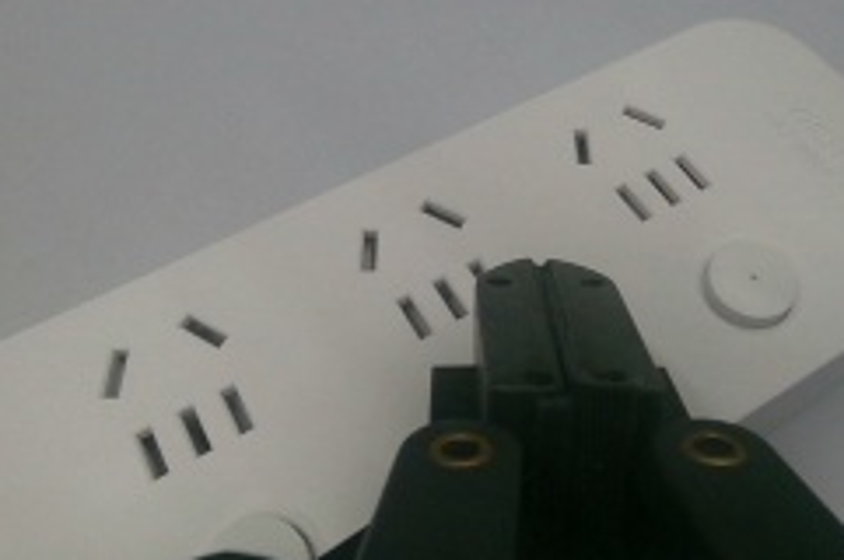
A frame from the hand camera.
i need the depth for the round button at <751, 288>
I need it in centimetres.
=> 11.8 centimetres
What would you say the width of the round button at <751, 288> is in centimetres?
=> 1.4 centimetres
